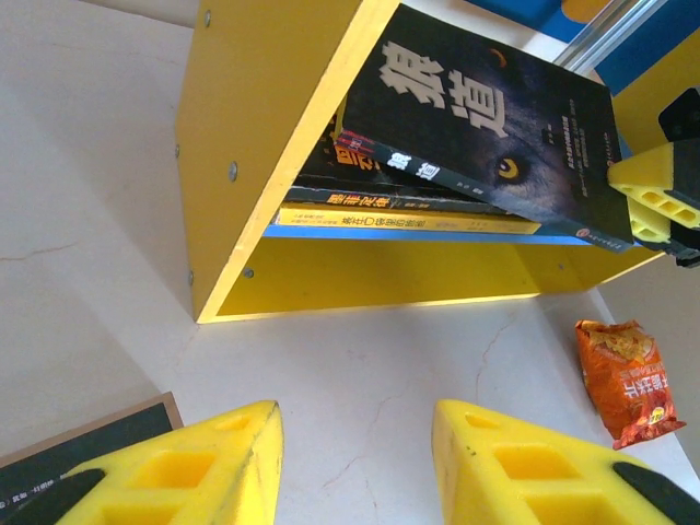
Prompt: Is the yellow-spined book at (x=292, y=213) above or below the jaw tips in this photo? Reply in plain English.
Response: The yellow-spined book at (x=292, y=213) appears above the jaw tips in the photo.

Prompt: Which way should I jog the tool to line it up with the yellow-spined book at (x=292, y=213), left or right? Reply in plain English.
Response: To grasp the yellow-spined book at (x=292, y=213), the jaws have to slide left.

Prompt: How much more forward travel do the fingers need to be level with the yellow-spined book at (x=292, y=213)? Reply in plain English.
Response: The approach-axis offset between the TCP and the yellow-spined book at (x=292, y=213) is 0.138 metres.

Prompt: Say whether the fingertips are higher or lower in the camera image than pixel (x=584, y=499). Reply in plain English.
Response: In the camera image, the fingertips appear higher than pixel (x=584, y=499).

